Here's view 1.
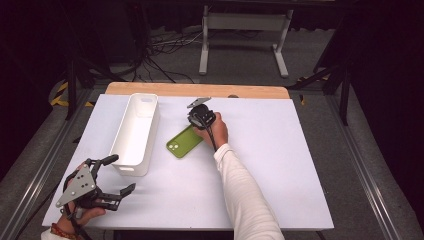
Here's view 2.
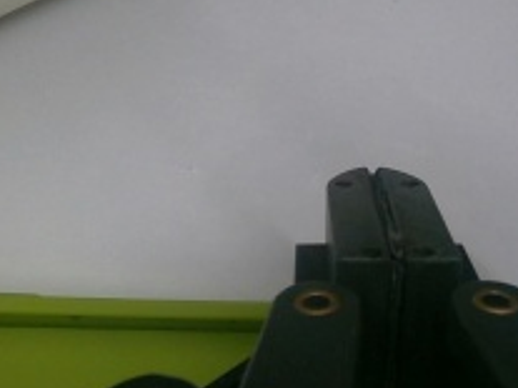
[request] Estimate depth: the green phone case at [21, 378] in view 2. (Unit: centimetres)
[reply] 9.7 centimetres
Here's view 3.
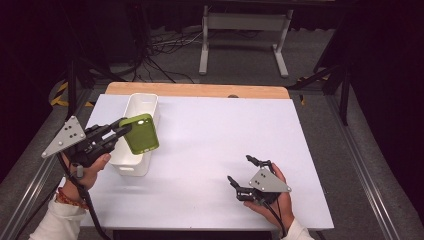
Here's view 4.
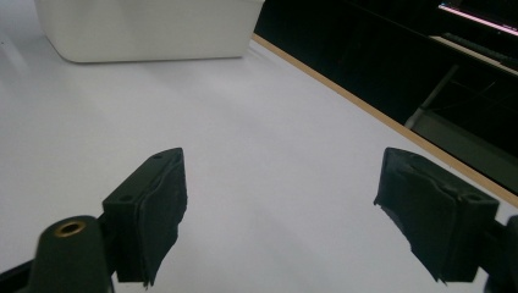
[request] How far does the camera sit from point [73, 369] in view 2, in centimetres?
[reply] 9.8 centimetres
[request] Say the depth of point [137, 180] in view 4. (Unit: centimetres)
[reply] 7.2 centimetres
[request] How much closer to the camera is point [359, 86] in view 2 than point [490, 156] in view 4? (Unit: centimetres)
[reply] 127.7 centimetres
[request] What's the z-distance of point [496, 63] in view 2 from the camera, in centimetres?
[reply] 15.6 centimetres
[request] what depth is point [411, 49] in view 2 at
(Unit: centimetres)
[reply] 16.0 centimetres
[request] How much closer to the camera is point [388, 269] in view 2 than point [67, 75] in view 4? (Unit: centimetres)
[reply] 19.4 centimetres
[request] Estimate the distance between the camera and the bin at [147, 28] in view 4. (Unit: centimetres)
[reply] 30.5 centimetres
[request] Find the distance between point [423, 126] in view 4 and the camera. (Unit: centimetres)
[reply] 161.2 centimetres
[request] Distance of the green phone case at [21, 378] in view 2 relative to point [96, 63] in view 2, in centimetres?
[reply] 9.4 centimetres
